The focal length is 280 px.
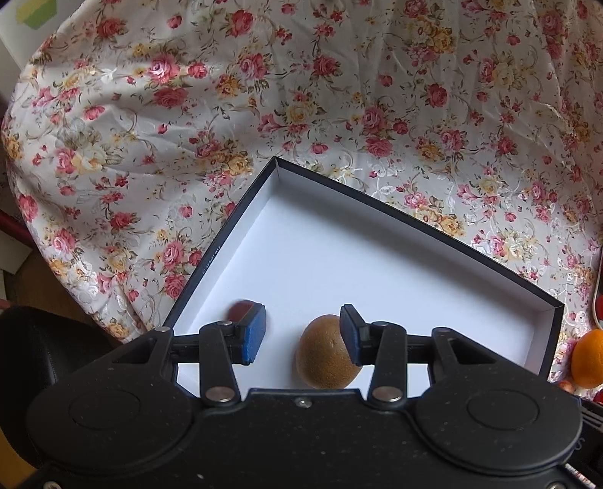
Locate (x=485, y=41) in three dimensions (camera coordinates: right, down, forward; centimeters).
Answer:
(18.6, -20.6, 18.4)

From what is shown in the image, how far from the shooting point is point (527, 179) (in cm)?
26.8

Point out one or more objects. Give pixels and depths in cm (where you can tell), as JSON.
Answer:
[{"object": "dark red fruit", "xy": [240, 310]}, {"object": "brown kiwi", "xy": [327, 352], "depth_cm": 18.5}, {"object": "white floor", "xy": [378, 263], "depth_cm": 25.1}]

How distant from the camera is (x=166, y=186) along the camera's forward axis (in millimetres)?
265

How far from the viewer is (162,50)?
0.555 feet

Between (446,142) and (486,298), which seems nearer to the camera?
(486,298)

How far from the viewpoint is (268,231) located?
26.7 cm

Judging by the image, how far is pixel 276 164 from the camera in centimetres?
25.7

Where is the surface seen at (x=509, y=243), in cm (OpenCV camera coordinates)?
(23.3, -0.1, 25.6)

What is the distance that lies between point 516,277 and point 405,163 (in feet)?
0.564

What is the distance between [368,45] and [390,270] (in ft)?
0.721

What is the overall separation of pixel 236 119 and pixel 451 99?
22.6 centimetres

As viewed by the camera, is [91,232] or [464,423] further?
[91,232]

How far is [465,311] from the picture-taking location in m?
0.229

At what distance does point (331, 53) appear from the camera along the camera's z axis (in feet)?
0.755

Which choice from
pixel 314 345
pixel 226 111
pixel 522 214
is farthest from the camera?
pixel 522 214

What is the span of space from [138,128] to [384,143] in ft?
0.819

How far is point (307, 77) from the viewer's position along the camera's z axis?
24.8 centimetres
